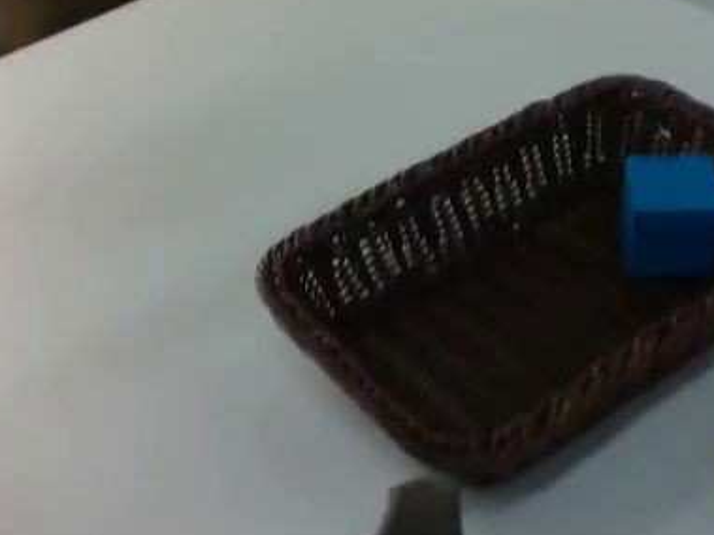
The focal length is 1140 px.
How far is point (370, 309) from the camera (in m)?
0.66
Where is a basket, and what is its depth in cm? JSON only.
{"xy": [462, 296], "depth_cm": 66.4}
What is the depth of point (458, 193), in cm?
67.3
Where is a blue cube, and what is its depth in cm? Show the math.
Pixel: (675, 206)
Endpoints: (675, 157), (675, 275)
Apparent span = 275 − 157 = 118 px
Physical span ≈ 6.7 cm
Distance = focal length × physical span / apparent span = 1140 × 6.7 / 118 = 64.7 cm
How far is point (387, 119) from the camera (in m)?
0.82
